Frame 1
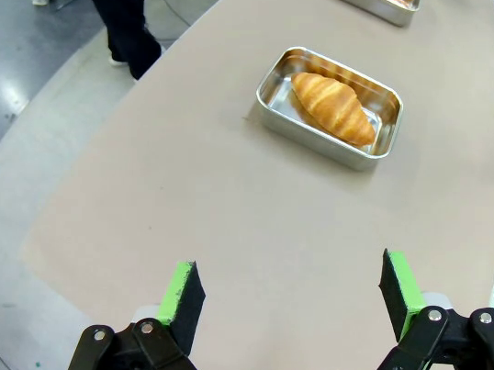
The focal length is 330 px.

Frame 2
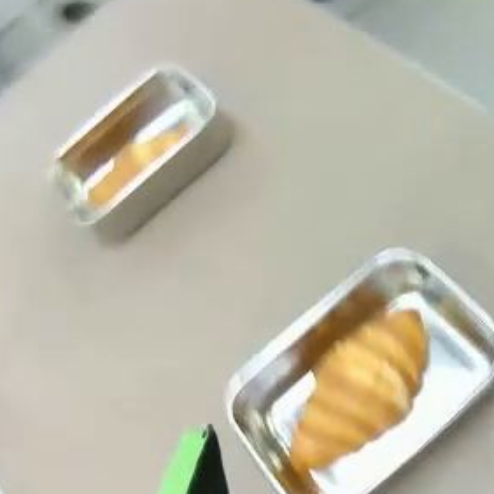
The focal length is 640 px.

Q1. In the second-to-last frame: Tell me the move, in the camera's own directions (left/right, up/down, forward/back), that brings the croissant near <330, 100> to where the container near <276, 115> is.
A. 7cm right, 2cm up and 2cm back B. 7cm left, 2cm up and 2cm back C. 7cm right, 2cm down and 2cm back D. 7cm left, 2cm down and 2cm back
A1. D.

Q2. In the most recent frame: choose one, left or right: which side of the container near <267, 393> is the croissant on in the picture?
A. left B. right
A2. B.

